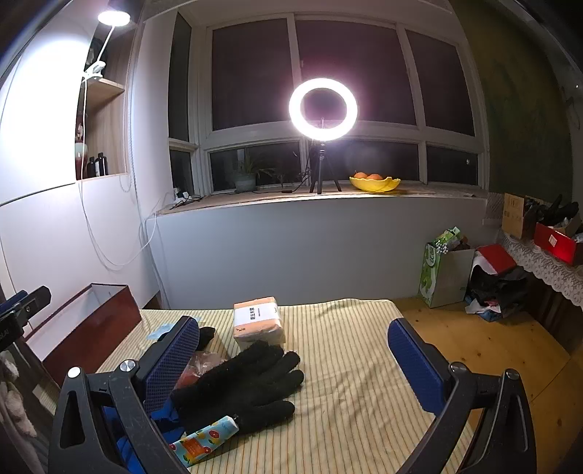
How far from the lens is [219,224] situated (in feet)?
2.507

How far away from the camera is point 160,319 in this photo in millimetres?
463

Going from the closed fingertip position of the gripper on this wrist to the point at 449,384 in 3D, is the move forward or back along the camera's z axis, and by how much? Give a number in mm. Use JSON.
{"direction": "back", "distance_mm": 73}

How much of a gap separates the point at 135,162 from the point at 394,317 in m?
0.999

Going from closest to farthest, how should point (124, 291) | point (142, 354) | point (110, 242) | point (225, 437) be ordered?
point (225, 437) < point (142, 354) < point (124, 291) < point (110, 242)

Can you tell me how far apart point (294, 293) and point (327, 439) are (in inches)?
25.75

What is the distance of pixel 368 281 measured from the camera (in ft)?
2.745

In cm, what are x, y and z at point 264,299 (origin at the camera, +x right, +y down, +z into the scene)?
(-5.5, 9.3, 44.1)

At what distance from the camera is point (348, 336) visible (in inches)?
15.16

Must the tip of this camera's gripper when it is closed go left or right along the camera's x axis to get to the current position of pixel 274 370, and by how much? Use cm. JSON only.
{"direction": "left", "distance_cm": 2.8}

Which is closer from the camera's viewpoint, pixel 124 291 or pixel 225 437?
pixel 225 437

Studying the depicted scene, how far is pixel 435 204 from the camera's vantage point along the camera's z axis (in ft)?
2.377

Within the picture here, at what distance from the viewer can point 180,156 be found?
47.73 inches

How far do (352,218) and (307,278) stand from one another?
0.897 feet

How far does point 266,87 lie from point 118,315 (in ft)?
4.881

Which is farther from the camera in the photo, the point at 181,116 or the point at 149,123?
the point at 181,116

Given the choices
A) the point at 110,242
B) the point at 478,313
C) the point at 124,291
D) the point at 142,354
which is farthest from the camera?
the point at 478,313

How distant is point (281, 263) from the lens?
0.810 metres

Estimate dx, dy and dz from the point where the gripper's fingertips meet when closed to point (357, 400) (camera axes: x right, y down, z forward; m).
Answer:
(0.088, 0.164, 0.122)

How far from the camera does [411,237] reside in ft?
2.539

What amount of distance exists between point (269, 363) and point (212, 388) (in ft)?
0.318

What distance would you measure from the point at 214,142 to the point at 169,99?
0.482 metres

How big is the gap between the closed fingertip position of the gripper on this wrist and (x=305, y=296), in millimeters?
739

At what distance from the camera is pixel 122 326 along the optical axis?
0.390 metres

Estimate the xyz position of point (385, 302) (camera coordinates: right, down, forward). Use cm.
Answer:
(20.9, 11.0, 46.9)

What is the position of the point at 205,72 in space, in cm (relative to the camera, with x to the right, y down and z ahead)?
(-60.3, -125.4, 110.6)

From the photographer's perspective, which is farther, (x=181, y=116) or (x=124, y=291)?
(x=181, y=116)
